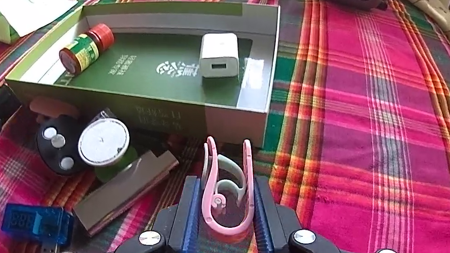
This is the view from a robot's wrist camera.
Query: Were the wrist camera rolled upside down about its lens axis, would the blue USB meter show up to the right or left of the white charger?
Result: right
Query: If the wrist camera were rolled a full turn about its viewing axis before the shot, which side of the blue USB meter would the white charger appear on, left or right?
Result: right
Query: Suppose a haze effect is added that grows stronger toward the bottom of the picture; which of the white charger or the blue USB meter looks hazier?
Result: the blue USB meter
